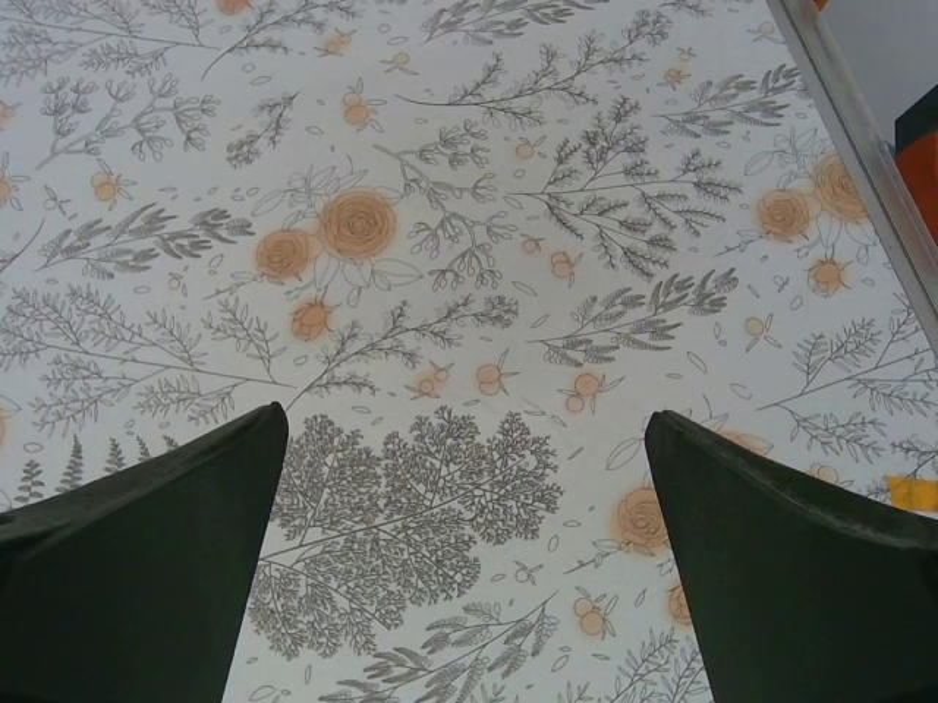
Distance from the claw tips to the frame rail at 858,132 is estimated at 309 millimetres.
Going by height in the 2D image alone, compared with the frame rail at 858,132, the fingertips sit lower.
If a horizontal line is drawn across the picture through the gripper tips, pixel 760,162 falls above it.
